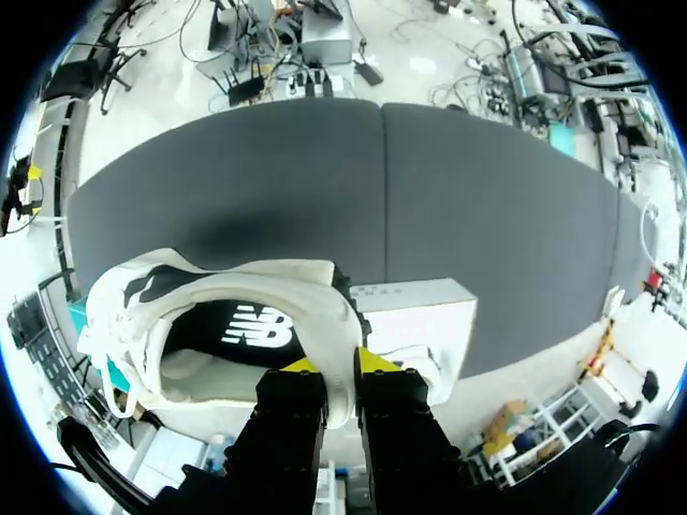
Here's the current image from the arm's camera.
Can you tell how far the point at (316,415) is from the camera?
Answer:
roughly 7.2 cm
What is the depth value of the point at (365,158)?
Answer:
roughly 37.9 cm
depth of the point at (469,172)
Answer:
roughly 38.7 cm
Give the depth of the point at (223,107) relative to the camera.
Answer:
roughly 86.1 cm
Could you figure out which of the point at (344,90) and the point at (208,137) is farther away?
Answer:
the point at (344,90)
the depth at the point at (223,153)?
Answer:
roughly 36.2 cm
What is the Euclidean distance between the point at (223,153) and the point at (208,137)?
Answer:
roughly 5.8 cm
